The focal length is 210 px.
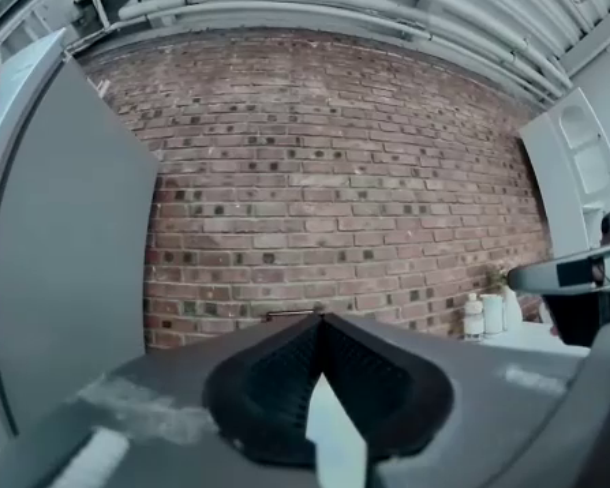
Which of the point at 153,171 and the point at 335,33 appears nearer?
the point at 153,171

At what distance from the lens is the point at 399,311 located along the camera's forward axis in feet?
2.401

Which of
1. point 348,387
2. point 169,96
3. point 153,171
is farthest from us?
point 169,96

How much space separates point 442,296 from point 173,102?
4.848 ft

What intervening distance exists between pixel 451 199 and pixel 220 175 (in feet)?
3.302

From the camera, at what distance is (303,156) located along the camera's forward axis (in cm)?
76.2

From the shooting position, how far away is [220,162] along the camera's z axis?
73.0cm

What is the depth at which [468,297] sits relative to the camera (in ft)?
2.254

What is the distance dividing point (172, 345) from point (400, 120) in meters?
1.358

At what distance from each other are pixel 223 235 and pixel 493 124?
173.2 centimetres

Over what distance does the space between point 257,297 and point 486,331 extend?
91.0cm

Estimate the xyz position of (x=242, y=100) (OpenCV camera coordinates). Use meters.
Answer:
(-0.294, -0.637, 0.765)

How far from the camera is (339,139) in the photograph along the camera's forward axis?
78.5cm

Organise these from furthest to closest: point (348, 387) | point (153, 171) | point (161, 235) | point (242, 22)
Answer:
point (242, 22), point (161, 235), point (153, 171), point (348, 387)

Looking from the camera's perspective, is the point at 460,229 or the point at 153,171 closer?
the point at 153,171

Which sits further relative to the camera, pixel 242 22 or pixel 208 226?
pixel 242 22

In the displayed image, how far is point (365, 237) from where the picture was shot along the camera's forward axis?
29.53 inches

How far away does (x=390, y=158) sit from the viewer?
2.617ft

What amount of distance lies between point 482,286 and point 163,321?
51.88 inches

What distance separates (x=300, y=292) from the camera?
0.710 m

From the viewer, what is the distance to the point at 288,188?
29.24 inches

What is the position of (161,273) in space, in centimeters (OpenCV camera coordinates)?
(-51.3, 12.0, 67.0)

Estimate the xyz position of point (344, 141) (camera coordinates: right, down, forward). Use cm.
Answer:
(16.7, -43.4, 78.7)
